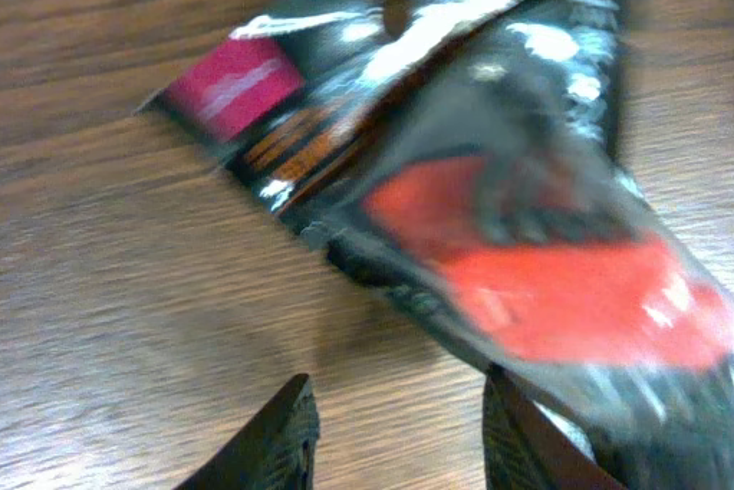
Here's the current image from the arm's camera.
Alignment to the packet seen at (421, 145), two components please: lateral and vertical. Reply in plain English.
=> Shift 0.4 cm right and 4.9 cm up.
How much distance separates the camera from the packet seen at (421, 145)? Reply in plain English.
=> Roughly 8.5 cm.
